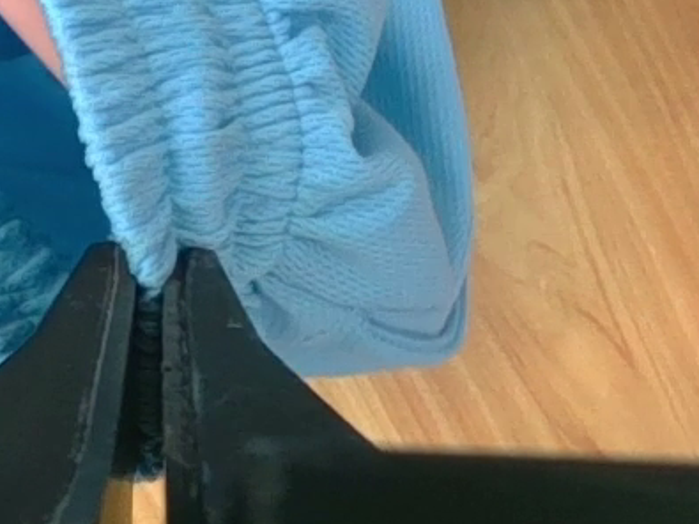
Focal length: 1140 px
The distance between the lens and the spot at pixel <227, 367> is 9.9 centimetres.
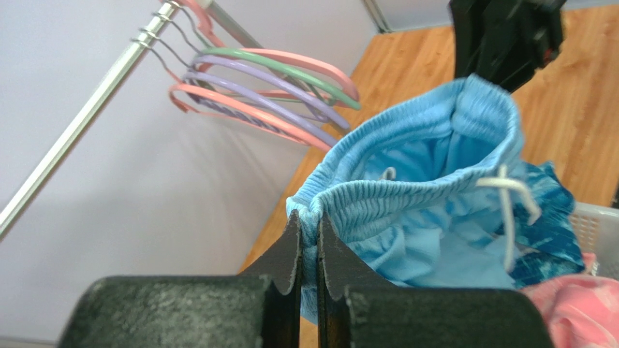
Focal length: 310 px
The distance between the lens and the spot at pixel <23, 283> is 58.7 centimetres.
